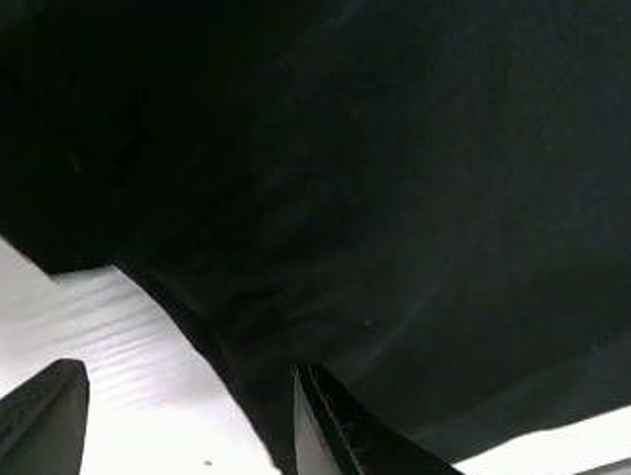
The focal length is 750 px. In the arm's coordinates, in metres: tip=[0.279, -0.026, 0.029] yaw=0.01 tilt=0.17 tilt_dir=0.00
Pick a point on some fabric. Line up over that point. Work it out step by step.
Fabric: pixel (454, 115)
Spot straight below the gripper: (177, 326)
Offset right in the image ~ 0.050 m
Offset up in the image ~ 0.045 m
Image right, in the arm's axes = (cos(yaw), sin(yaw)) = (cos(0.01), sin(0.01)) = (1.000, 0.010)
Image up, in the arm's axes = (-sin(yaw), cos(yaw)) = (-0.010, 1.000)
Move = offset right * image right + offset up * image up = 0.050 * (1.000, 0.010) + 0.045 * (-0.010, 1.000) = (0.050, 0.045) m
Target = tip + move = (0.279, -0.026) + (0.050, 0.045) = (0.329, 0.019) m
Distance to move = sqrt(0.050**2 + 0.045**2) = 0.067 m
Lined up already (within 0.02 m)? 0.067 >= 0.02, so no
